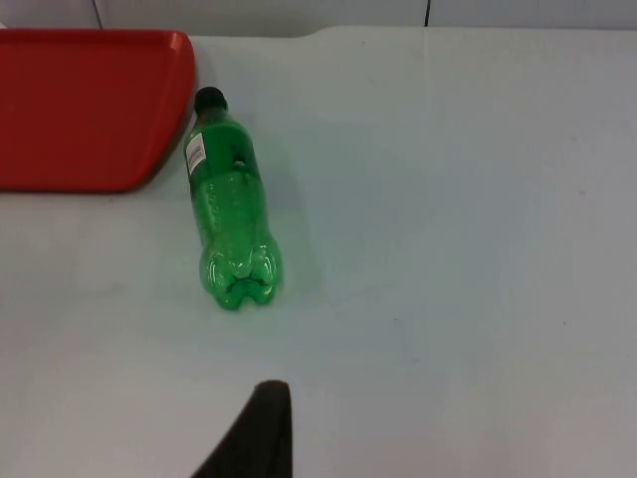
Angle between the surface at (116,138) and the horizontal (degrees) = 0 degrees
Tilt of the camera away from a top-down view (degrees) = 41 degrees
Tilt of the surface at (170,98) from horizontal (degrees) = 23 degrees
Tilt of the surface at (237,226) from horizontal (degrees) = 9 degrees
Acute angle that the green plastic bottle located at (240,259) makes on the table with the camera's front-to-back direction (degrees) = 11 degrees
